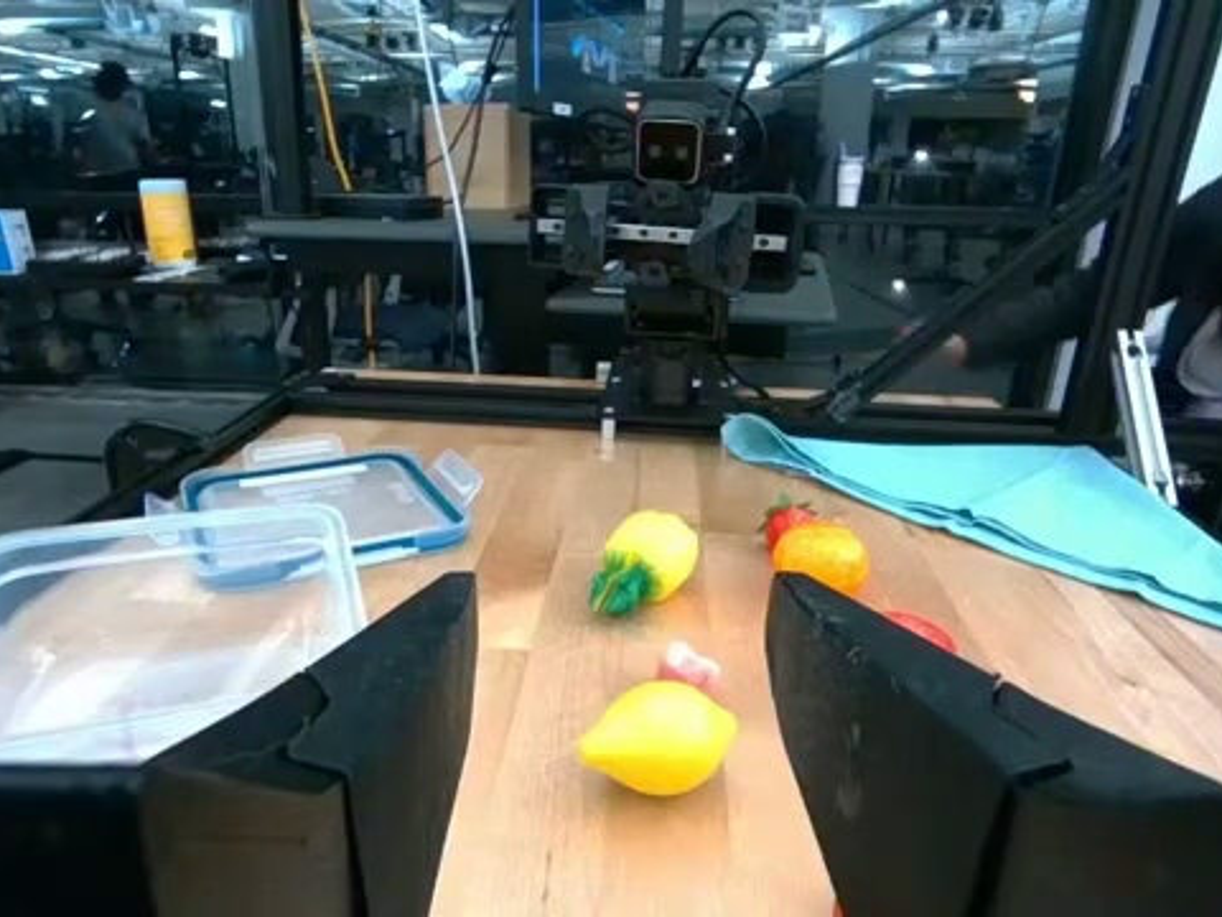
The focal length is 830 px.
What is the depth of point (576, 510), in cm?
59.2
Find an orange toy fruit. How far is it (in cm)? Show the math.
Pixel: (818, 551)
Edge pixels: (781, 539), (865, 567)
Size in pixels = √((865 − 781)² + (567 − 539)²) = 89 px
Actual size ≈ 4.9 cm
Distance = focal length × actual size ÷ size in pixels = 830 × 4.9 ÷ 89 = 45.7 cm
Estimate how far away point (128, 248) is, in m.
2.20
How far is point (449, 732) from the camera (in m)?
0.09
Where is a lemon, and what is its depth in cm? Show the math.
Pixel: (655, 742)
Edge pixels: (605, 708), (716, 766)
Size in pixels = √((716 − 605)² + (766 − 708)²) = 125 px
Actual size ≈ 4.7 cm
Distance = focal length × actual size ÷ size in pixels = 830 × 4.7 ÷ 125 = 31.2 cm
